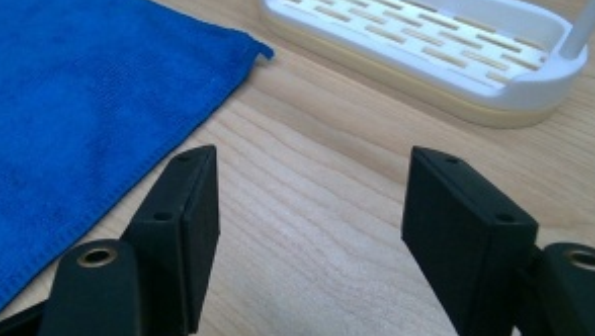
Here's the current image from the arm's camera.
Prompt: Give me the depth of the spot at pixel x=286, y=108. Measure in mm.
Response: around 206 millimeters

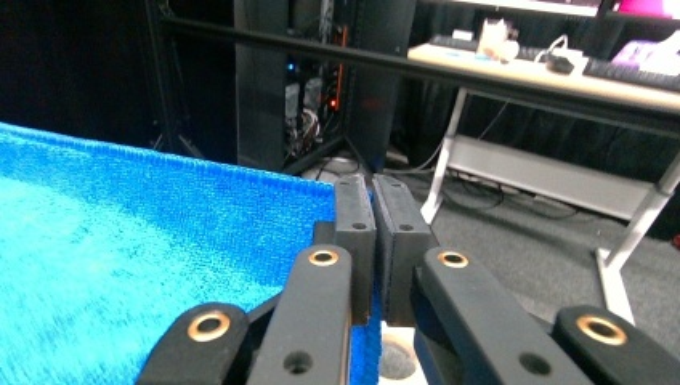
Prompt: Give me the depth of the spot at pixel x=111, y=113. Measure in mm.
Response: around 1254 millimeters

